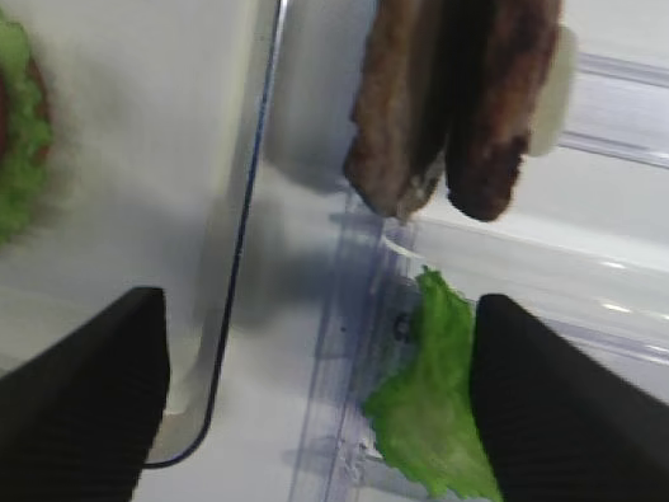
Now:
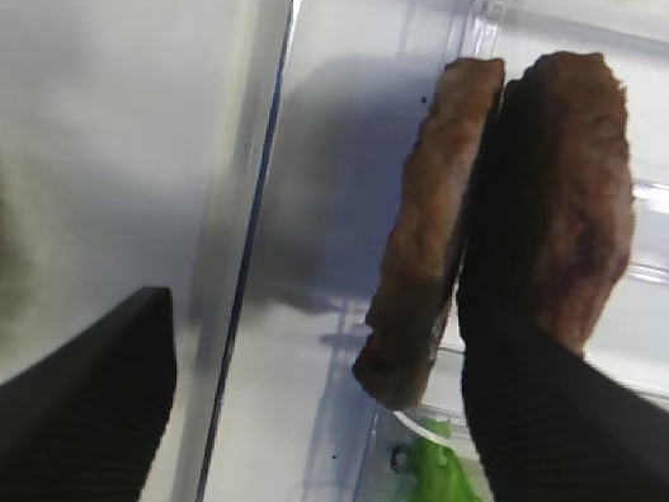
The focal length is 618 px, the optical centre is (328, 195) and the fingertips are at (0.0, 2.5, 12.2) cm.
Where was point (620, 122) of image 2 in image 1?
out of view
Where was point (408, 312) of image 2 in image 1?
[383, 101]
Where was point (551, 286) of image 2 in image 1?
[497, 68]
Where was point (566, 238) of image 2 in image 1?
[507, 24]
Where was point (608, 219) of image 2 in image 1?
[539, 1]
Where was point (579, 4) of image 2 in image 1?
out of view
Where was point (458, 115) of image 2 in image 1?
out of view
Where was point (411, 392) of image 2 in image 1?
[391, 178]
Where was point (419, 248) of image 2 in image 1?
[389, 42]
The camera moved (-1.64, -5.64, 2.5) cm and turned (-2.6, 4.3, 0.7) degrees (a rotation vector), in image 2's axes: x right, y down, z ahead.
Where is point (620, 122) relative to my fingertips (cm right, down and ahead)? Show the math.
Same point in image 1: out of view, so can't triangulate
Depth ≈ 12.8 cm
Right of the camera = (x - centre x) * depth / focal length = (620 - 328) * 12.8 / 618 = 6.0 cm
Down from the camera = (y - centre y) * depth / focal length = (122 - 195) * 12.8 / 618 = -1.5 cm
From the fingertips = (right, down, depth) - fingertips = (6.0, -1.5, 12.8) - (0.0, 2.5, 12.2) = (6.0, -4.0, 0.6) cm
Is that point where the fingertips would close? no
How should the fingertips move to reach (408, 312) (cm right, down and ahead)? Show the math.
Same point in image 1: (383, 101)
Lens distortion: small
Without the rotation = (383, 101) rotated by (2.6, -4.3, -0.7) degrees = (335, 72)
Parallax in y = 72 - 312 = -240 px
Pixels from centre = 72 - 195 = -123 px
Depth = (focal length * move down - pixels from centre * move ahead) / parallax = (618 * (-5.64) - (-123) * 2.5) / (-240) = (-3485.52 - (-307.5)) / (-240) = -3178.02 / (-240) = 13.2 cm
Right of the camera = (x - centre x) * depth / focal length = (408 - 328) * 13.2 / 618 = 1.7 cm
Down from the camera = (y - centre y) * depth / focal length = (312 - 195) * 13.2 / 618 = 2.5 cm
From the fingertips = (right, down, depth) - fingertips = (1.7, 2.5, 13.2) - (0.0, 2.5, 12.2) = (1.7, 0.0, 1.0) cm
Is that point where the fingertips would close? maybe
